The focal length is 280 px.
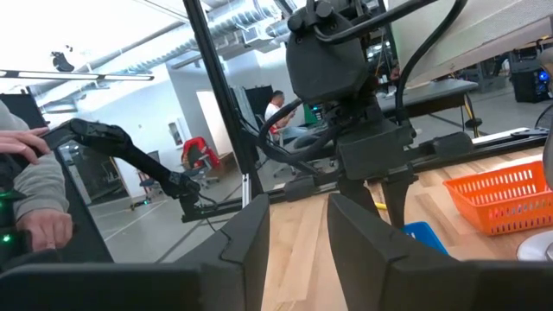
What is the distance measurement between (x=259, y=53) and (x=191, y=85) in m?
1.366

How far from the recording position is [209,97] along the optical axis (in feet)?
17.194

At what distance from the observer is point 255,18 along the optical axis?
173.11 inches

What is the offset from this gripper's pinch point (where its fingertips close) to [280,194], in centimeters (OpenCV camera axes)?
(1.0, 9.0, 72.1)

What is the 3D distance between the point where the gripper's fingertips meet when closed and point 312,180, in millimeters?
173

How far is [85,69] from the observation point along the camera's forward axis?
4258 millimetres

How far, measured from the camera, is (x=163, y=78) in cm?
490.3

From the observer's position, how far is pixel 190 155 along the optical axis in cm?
513.8

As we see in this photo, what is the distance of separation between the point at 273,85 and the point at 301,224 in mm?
4574

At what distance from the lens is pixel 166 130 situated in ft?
16.389

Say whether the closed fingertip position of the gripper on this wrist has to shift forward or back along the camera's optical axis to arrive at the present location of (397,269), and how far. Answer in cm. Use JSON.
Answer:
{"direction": "back", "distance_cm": 5.0}

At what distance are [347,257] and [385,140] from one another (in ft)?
0.530

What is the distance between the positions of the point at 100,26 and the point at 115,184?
2.655m

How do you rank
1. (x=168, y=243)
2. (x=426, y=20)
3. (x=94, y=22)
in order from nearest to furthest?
(x=426, y=20) < (x=168, y=243) < (x=94, y=22)

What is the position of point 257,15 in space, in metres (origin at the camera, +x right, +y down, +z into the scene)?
(-0.244, -2.226, 4.375)

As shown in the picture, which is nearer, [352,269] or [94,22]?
[352,269]

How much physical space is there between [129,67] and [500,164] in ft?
16.262

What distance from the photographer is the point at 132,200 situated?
5.160 metres

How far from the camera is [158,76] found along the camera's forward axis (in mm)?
4882

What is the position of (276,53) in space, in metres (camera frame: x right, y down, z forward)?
(0.045, -1.820, 4.900)

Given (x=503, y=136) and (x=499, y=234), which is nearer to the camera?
(x=499, y=234)

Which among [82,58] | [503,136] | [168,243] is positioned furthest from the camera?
[82,58]

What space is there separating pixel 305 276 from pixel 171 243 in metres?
2.937

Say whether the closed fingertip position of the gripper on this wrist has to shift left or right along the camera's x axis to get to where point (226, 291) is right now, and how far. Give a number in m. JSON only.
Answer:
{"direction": "left", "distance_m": 0.017}

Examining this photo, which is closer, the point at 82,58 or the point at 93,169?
the point at 82,58

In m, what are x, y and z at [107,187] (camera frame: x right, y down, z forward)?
(-2.984, 0.537, 5.015)

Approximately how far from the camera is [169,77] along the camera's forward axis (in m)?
4.926
